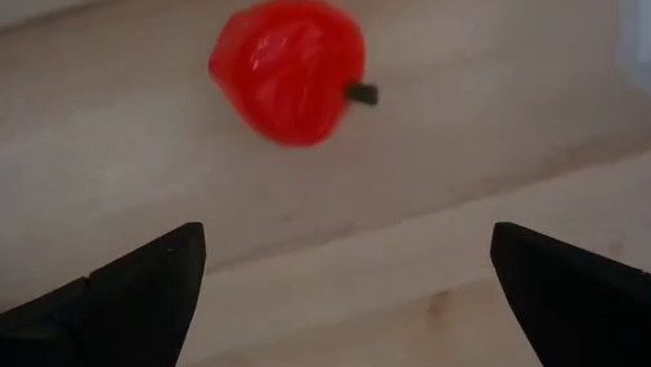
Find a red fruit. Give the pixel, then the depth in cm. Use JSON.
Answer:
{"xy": [288, 67], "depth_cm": 14.1}

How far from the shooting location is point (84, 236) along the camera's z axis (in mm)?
204

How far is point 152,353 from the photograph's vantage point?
7.9 centimetres

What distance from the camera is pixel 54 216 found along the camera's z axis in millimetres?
200

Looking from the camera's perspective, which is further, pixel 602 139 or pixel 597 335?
pixel 602 139

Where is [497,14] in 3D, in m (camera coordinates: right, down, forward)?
(0.079, -0.078, 0.191)

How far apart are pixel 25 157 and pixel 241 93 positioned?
0.12 m

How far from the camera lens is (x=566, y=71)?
0.20 meters

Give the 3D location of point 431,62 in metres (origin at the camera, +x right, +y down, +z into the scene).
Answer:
(0.049, -0.057, 0.195)

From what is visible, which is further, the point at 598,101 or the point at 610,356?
the point at 598,101

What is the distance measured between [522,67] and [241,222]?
156 millimetres

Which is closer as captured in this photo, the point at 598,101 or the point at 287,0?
the point at 287,0

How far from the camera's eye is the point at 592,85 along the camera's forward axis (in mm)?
204

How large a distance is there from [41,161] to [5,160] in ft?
0.06

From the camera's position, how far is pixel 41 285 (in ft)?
0.69

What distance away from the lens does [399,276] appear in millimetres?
225

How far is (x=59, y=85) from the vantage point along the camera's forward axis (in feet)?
0.60

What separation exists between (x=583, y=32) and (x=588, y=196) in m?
0.08
